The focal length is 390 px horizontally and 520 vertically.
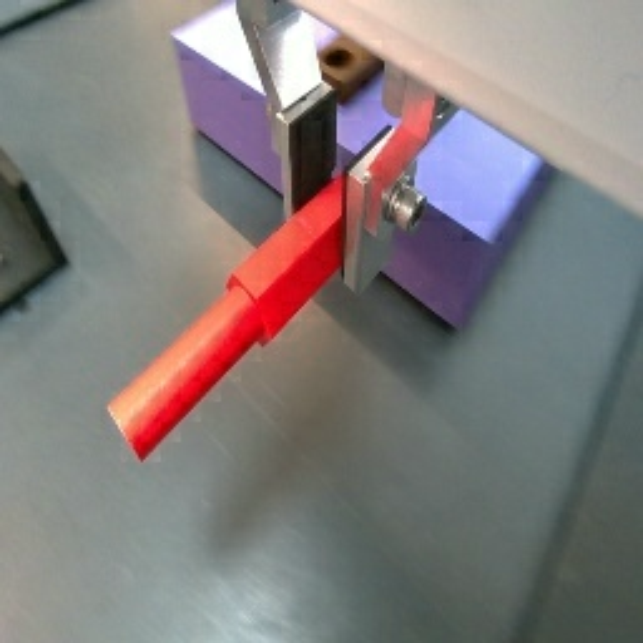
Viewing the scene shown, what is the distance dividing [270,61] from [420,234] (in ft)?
0.334

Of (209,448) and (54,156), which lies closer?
(209,448)

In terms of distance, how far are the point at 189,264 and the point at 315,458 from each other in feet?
0.393

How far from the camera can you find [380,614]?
5.98 inches

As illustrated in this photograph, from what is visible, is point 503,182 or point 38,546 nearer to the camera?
point 38,546

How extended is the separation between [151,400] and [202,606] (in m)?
0.074

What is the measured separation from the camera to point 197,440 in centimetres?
18.5

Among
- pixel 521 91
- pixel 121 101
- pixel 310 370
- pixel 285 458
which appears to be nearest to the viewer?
pixel 521 91

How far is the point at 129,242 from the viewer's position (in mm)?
247

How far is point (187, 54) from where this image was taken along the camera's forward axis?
0.261 metres

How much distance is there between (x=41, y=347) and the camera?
210mm

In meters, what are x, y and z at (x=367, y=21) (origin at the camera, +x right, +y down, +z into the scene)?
(0.010, -0.044, 0.075)

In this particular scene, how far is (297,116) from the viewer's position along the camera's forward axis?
132 millimetres

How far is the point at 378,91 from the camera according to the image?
0.749 ft

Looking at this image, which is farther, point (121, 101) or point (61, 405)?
point (121, 101)

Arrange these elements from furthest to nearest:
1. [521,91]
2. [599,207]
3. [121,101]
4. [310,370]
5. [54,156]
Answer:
1. [121,101]
2. [54,156]
3. [599,207]
4. [310,370]
5. [521,91]

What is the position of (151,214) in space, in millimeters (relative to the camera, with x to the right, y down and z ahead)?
(-108, -53, 259)

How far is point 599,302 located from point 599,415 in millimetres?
59

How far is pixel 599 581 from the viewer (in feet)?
0.458

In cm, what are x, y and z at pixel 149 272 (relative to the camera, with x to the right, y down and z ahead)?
(-9.9, -2.2, 23.5)

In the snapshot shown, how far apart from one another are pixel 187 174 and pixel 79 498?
0.174 metres

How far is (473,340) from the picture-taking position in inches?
8.35

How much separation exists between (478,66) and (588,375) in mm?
188
